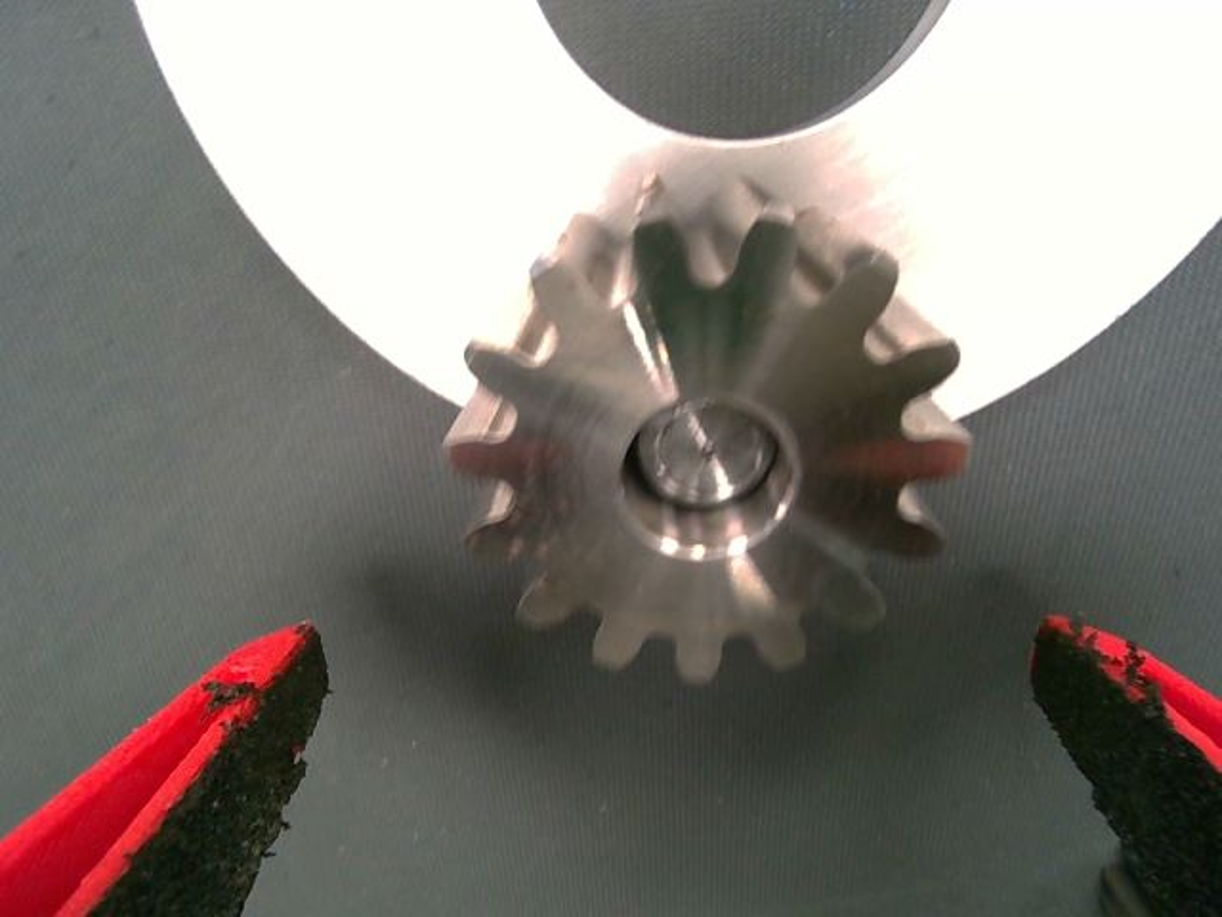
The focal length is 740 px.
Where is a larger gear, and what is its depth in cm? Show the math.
Pixel: (701, 428)
Edge pixels: (564, 617), (867, 246)
Apparent size = √((867 − 564)² + (617 − 246)²) = 479 px
Physical size ≈ 4.8 cm
Depth = focal length × physical size ÷ apparent size = 740 × 4.8 ÷ 479 = 7.4 cm
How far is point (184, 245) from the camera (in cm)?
9.9
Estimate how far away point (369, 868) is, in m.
0.152
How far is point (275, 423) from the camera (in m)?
0.110
